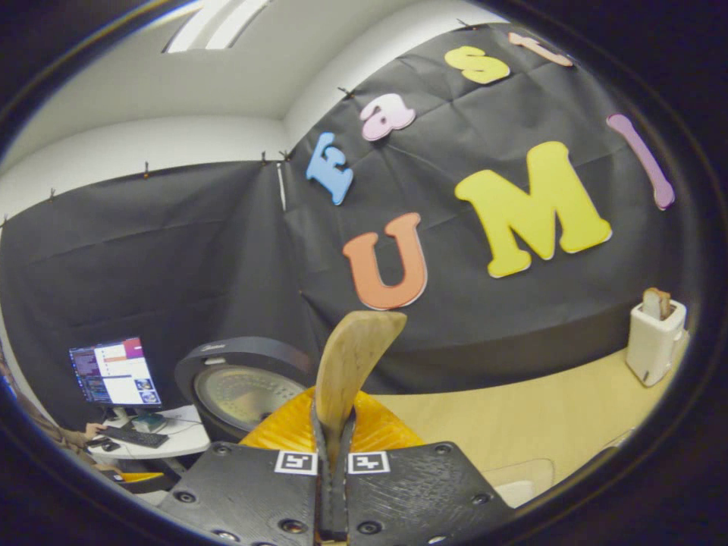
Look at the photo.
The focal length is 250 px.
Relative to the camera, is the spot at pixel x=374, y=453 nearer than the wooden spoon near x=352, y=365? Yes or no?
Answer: Yes
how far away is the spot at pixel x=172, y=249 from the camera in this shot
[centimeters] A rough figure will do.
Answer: 96 cm
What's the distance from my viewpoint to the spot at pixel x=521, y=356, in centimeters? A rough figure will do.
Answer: 56 cm
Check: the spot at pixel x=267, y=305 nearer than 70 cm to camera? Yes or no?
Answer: No
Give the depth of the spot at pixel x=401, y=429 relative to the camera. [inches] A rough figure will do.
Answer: 3 in
